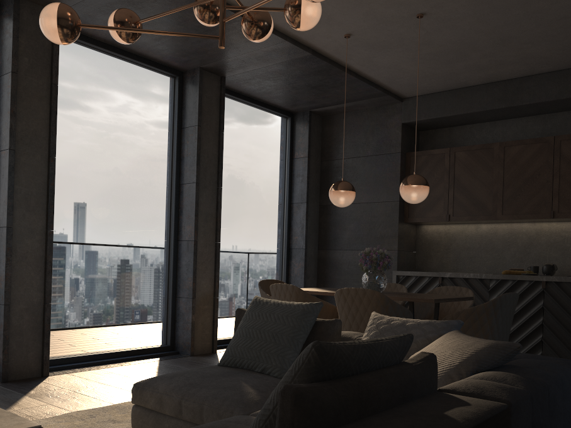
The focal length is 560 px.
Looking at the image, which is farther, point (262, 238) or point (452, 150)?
point (262, 238)

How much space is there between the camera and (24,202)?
4436 millimetres

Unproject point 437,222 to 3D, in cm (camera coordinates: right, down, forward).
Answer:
(184, 11, 673)

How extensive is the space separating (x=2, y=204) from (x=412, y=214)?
4.51 metres

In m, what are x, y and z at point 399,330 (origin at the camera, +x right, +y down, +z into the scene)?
(0.57, 0.59, 2.75)

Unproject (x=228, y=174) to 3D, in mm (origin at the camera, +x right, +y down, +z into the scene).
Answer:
(-675, -457, 6614)

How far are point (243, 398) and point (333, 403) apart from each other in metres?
1.27

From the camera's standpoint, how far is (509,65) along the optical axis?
18.8 ft

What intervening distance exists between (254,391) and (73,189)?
321 cm

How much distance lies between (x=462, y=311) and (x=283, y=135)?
4.16 meters

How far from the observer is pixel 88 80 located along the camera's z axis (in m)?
5.25

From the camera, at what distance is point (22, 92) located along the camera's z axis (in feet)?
14.7

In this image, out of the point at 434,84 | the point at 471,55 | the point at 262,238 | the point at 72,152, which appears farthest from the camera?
the point at 262,238

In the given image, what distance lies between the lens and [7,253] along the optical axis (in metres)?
4.28

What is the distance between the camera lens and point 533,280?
5644mm

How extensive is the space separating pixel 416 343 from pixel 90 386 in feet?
8.83

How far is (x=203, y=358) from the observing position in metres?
5.56

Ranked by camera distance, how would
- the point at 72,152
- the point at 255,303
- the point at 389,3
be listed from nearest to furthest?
1. the point at 255,303
2. the point at 389,3
3. the point at 72,152

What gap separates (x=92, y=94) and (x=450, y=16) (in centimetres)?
323

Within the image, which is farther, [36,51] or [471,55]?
[471,55]

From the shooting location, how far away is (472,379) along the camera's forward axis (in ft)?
6.24

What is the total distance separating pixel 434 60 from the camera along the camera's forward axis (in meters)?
5.67

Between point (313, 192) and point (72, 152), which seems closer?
point (72, 152)
